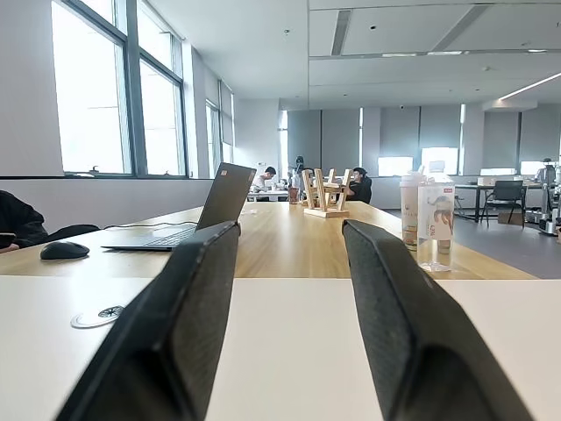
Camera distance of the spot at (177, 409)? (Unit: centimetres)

approx. 6.2 cm

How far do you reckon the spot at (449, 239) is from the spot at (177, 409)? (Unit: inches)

approx. 21.9 in

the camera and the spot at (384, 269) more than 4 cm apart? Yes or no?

yes

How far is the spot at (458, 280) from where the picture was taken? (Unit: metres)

approx. 0.454 m

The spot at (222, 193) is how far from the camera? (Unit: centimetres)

approx. 80.1 cm

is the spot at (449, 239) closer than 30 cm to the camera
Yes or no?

no

